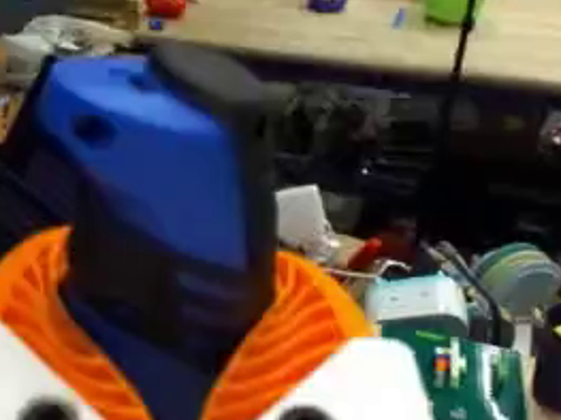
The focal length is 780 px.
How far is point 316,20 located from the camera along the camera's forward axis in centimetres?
253.9

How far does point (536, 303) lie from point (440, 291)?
0.718 feet

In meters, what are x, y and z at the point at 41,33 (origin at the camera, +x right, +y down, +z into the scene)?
(-0.578, -0.432, 1.832)

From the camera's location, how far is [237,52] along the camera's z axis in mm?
2279

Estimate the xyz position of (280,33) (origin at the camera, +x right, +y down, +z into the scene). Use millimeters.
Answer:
(-5, -538, 2403)

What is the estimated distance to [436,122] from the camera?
10.332ft

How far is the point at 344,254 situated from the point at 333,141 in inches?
72.11

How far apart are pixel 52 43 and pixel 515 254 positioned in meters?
1.144

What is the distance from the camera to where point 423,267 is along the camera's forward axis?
4.031 feet

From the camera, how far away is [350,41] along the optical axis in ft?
7.844

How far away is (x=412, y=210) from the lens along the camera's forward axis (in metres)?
2.791

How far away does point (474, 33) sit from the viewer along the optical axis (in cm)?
255.0

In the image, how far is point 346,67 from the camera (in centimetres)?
225.3

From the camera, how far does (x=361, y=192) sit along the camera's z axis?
2.822 m

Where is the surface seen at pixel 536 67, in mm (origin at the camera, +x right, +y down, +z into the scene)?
(695, -396, 2308)
